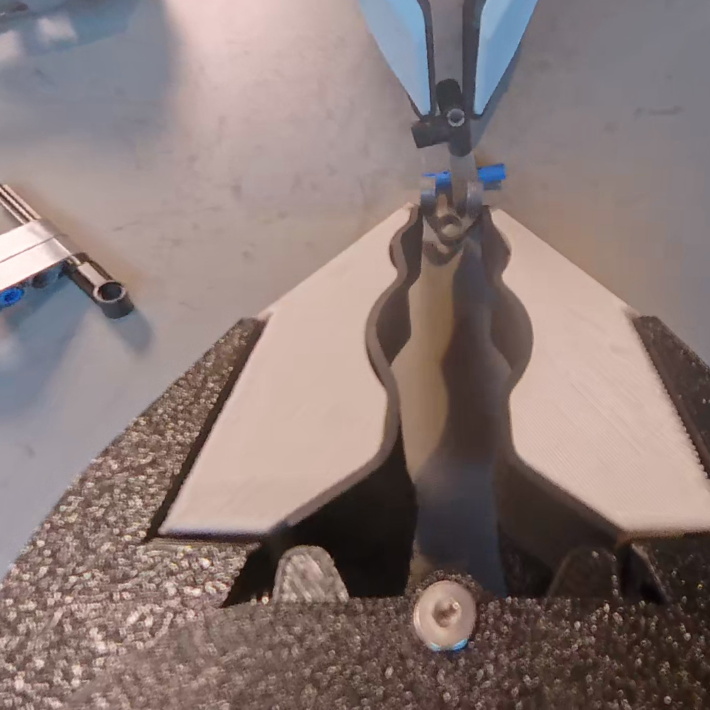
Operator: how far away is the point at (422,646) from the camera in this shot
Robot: 5.5 centimetres
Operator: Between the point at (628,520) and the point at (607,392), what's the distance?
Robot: 2.1 centimetres
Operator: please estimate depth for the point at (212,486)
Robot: 7.6 centimetres
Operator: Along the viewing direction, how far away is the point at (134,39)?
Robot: 17.7 centimetres
